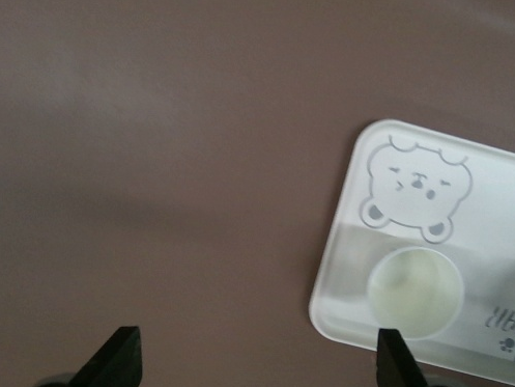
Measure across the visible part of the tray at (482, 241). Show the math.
Physical size ~ 22.2 cm
Endpoints: (451, 368), (504, 152)
Size in pixels = sqrt((504 - 451)**2 + (368 - 152)**2) = 222 px
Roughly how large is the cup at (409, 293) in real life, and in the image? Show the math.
Physical size ~ 9.2 cm
Endpoints: (367, 293), (463, 293)
Size in pixels = 463 - 367 = 96 px
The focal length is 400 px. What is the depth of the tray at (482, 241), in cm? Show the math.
Depth = focal length * physical size / size in pixels = 400 * 22.2 / 222 = 40.0 cm
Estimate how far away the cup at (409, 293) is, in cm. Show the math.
Depth = focal length * physical size / size in pixels = 400 * 9.2 / 96 = 38.3 cm
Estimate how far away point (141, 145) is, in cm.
38.7
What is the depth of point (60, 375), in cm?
41.4
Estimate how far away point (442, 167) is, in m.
0.385
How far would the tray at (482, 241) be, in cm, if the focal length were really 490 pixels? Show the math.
Depth = focal length * physical size / size in pixels = 490 * 22.2 / 222 = 49.0 cm
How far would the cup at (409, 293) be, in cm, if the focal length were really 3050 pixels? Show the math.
Depth = focal length * physical size / size in pixels = 3050 * 9.2 / 96 = 292.3 cm
